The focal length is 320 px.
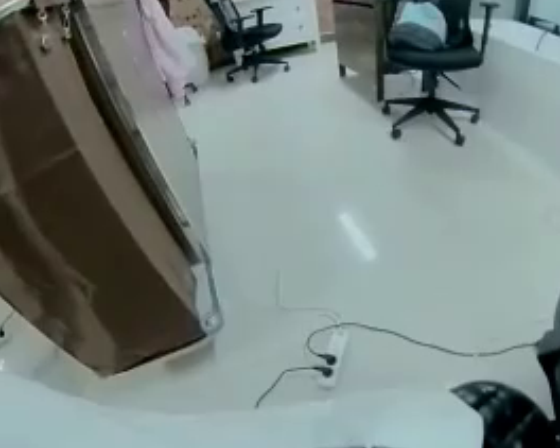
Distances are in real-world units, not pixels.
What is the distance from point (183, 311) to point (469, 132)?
6.272 feet

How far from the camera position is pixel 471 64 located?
1562 millimetres

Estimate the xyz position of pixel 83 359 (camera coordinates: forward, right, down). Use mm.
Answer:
(884, -606, 369)

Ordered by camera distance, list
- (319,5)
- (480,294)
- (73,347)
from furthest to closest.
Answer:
(319,5), (480,294), (73,347)

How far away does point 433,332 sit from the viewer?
94.3 cm

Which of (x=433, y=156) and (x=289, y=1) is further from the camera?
(x=289, y=1)

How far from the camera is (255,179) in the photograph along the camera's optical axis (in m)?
1.90

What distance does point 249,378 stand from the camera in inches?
39.77

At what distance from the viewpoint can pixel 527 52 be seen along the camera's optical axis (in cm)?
139.6

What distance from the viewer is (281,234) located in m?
1.49

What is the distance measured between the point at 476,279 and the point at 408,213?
0.46 m

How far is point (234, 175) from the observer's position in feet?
6.50

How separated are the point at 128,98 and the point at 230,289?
2.559 ft

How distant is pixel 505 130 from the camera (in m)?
1.72

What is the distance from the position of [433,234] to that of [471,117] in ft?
3.85

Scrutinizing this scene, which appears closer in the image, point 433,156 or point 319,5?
point 433,156

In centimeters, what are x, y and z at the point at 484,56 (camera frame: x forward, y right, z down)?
(169.9, 118.8, -112.0)

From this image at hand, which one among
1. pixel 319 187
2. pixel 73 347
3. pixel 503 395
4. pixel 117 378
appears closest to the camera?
pixel 503 395

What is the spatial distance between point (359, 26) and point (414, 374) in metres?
2.38

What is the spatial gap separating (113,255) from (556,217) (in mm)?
1709

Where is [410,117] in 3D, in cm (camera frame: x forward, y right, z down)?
(196.4, 80.1, -71.3)

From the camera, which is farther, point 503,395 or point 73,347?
point 73,347

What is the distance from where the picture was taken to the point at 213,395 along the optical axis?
1.00m
